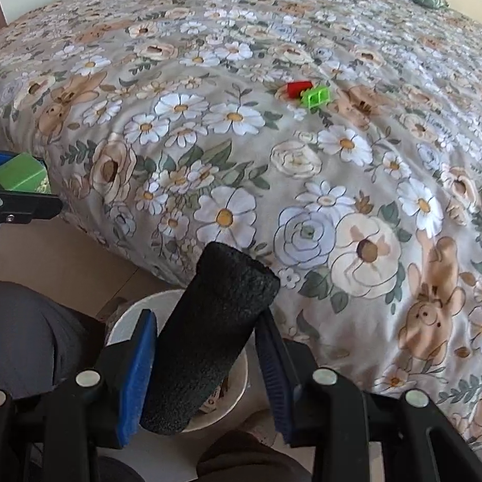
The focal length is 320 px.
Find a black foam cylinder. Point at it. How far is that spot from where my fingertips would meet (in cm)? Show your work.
Where the fingertips would meet: at (207, 329), depth: about 12.9 cm
Black foam cylinder: at (213, 337), depth: about 11.0 cm
Ahead = object depth - fingertip depth = 11.0 - 12.9 = -1.9 cm
Right of the fingertips: about 0.2 cm
Down from the fingertips: about -0.2 cm
Straight-line distance = sqrt(ahead^2 + right^2 + down^2) = sqrt((-1.9)^2 + 0.2^2 + (-0.2)^2) = 1.9 cm
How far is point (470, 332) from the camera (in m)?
0.255
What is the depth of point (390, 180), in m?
0.342
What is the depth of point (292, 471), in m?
0.306
